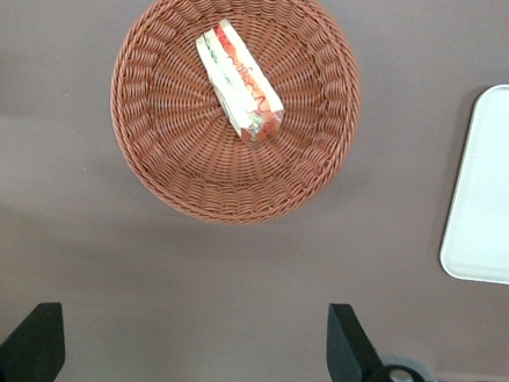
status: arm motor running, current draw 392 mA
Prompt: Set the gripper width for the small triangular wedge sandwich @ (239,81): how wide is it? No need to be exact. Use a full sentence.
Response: The small triangular wedge sandwich @ (239,81) is approximately 5 cm in width.

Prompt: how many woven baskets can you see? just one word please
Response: one

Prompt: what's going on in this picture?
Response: a wrapped, sandwich-like item sits in a round woven basket on a grey surface, with part of a pale tray at the right and dark gripper fingers at the bottom.

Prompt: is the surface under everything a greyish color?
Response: yes, the surface is grey.

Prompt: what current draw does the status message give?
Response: the current draw is 392 mA.

